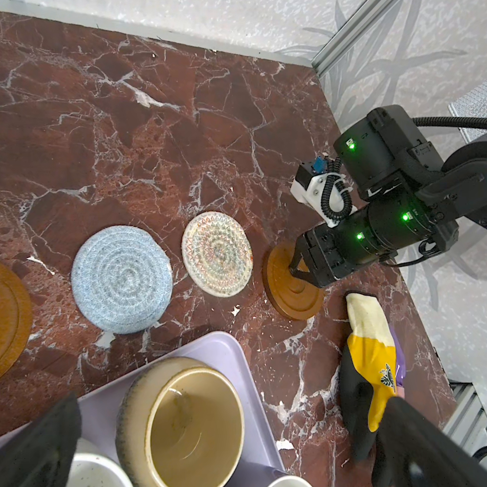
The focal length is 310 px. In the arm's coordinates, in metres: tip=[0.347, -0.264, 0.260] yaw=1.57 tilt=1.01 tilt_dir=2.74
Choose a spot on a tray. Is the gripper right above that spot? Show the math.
Tray: pixel (214, 349)
Where the gripper would land: (84, 401)
Offset right in the picture ≈ 0.132 m
Offset up in the picture ≈ 0.048 m
Picture right, in the arm's axes = (cos(yaw), sin(yaw)) = (cos(1.57), sin(1.57)) = (0.001, 1.000)
Picture up, in the arm's axes = (-sin(yaw), cos(yaw)) = (-1.000, 0.001)
Move = offset right × picture right + offset up × picture up = 0.132 × (0.001, 1.000) + 0.048 × (-1.000, 0.001) = (-0.048, 0.132) m
Goal = tip + move = (0.347, -0.264) + (-0.048, 0.132) = (0.299, -0.132) m
Distance to move = √((-0.048)² + 0.132²) = 0.140 m
Lined up (within 0.02 m)? 0.140 ≥ 0.02, so no
